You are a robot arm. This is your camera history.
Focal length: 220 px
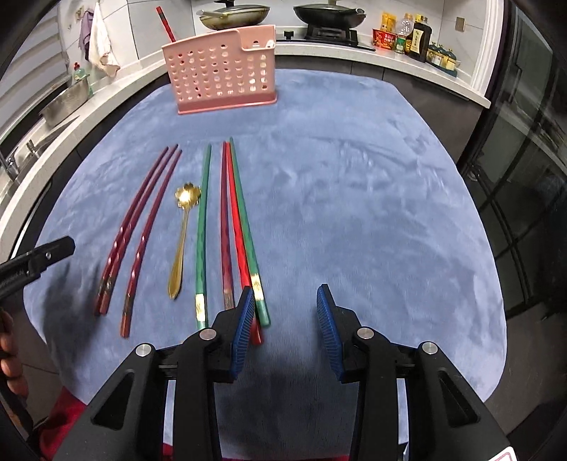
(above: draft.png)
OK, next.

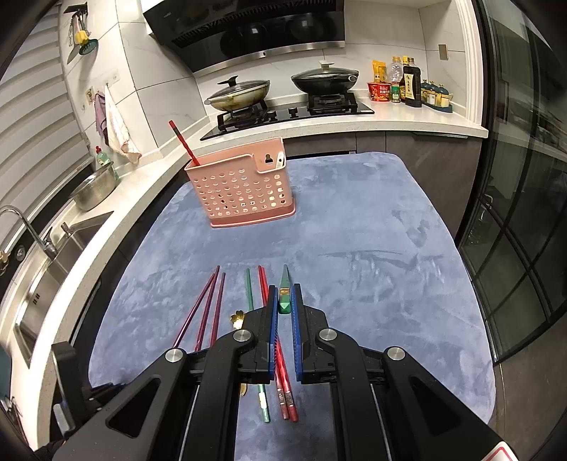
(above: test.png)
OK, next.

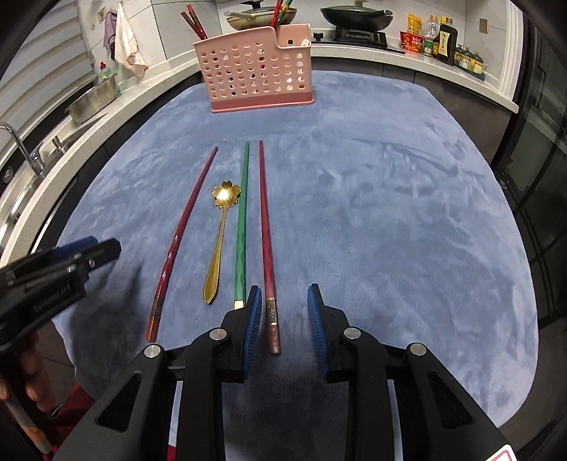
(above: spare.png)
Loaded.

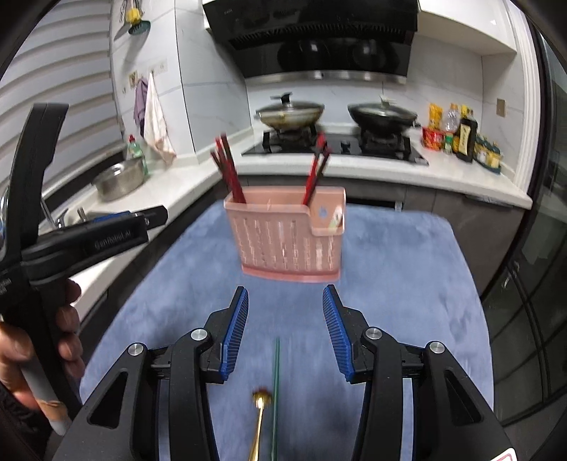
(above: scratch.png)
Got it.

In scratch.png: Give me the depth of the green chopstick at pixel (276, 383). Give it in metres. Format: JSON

{"estimate_m": 0.246}

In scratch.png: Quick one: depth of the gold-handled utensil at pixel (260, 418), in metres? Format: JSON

{"estimate_m": 0.207}

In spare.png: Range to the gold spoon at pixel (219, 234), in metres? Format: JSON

{"estimate_m": 0.191}

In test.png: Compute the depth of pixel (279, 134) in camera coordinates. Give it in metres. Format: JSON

{"estimate_m": 0.740}

